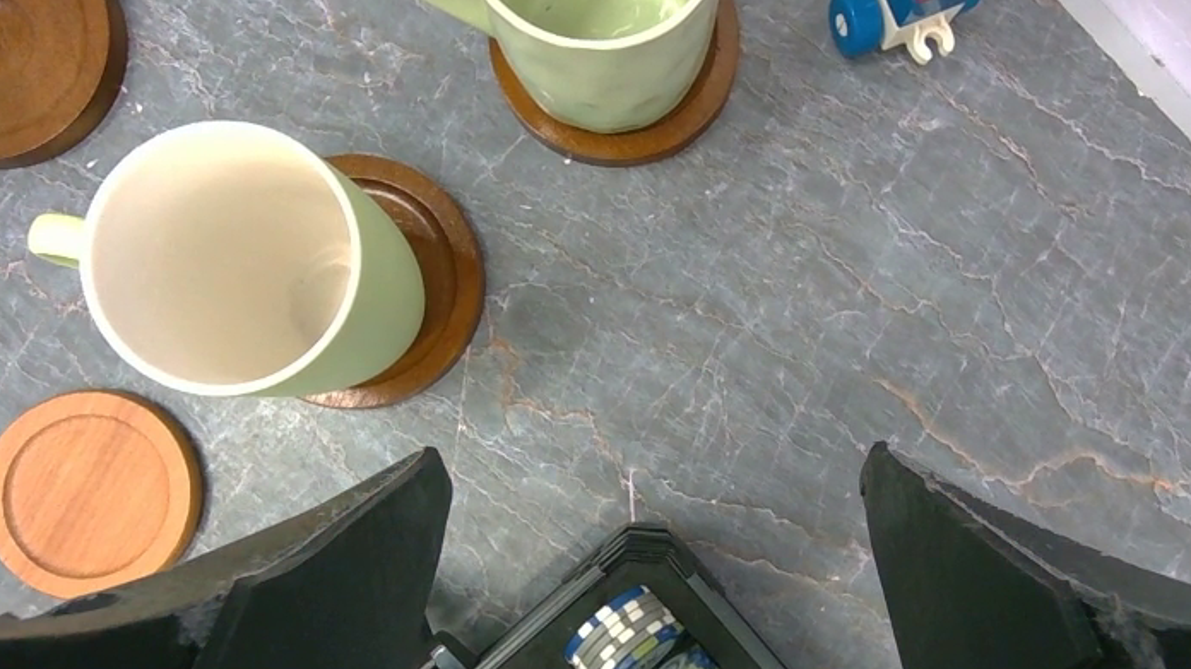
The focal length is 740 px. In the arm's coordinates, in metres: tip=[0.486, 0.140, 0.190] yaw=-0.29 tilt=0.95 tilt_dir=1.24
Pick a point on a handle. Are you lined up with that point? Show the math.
Handle: pixel (59, 230)
Going straight down, the gripper lands at: (635, 445)
Error right in the image: about -0.182 m
Error up in the image: about 0.069 m
Image right, in the arm's axes = (cos(yaw), sin(yaw)) = (cos(-0.29), sin(-0.29)) = (0.958, -0.286)
Image up, in the arm's axes = (-sin(yaw), cos(yaw)) = (0.286, 0.958)
Move = error right * image right + error up * image up = -0.182 * (0.958, -0.286) + 0.069 * (0.286, 0.958) = (-0.155, 0.118) m
Target = tip + move = (0.486, 0.140) + (-0.155, 0.118) = (0.331, 0.258) m
Length of the move = sqrt((-0.155)^2 + 0.118^2) = 0.195 m
Lined up (within 0.02 m)? 0.195 >= 0.02, so no
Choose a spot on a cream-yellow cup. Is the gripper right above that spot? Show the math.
Cream-yellow cup: pixel (245, 260)
Going straight down, the gripper lands at: (635, 445)
Error right in the image: about -0.151 m
Error up in the image: about 0.071 m
Image right, in the arm's axes = (cos(yaw), sin(yaw)) = (cos(-0.29), sin(-0.29)) = (0.958, -0.286)
Image up, in the arm's axes = (-sin(yaw), cos(yaw)) = (0.286, 0.958)
Move = error right * image right + error up * image up = -0.151 * (0.958, -0.286) + 0.071 * (0.286, 0.958) = (-0.124, 0.111) m
Target = tip + move = (0.486, 0.140) + (-0.124, 0.111) = (0.362, 0.251) m
Length of the move = sqrt((-0.124)^2 + 0.111^2) = 0.166 m
Lined up (within 0.02 m)? 0.166 >= 0.02, so no
